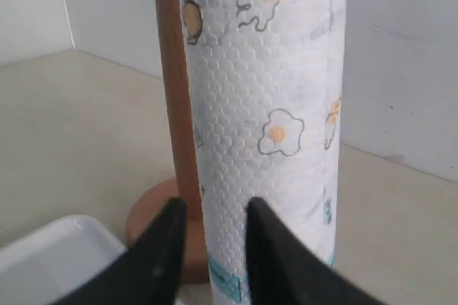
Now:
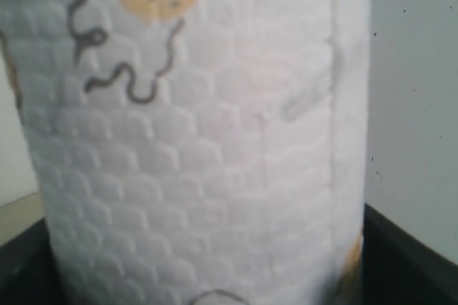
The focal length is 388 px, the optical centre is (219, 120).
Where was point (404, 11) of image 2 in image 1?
out of view
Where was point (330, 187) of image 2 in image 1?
moved
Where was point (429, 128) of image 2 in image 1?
out of view
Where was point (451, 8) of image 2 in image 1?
out of view
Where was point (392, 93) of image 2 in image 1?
out of view
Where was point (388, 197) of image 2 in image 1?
out of view
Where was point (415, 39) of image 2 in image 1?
out of view
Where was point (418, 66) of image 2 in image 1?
out of view
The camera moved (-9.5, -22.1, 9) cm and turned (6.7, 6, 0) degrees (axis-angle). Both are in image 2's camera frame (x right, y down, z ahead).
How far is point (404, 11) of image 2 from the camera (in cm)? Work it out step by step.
Match in image 1: out of view, so can't triangulate
Depth ≈ 32.7 cm
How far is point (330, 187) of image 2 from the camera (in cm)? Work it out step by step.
Match in image 1: it moved, so can't triangulate
Depth ≈ 7.0 cm
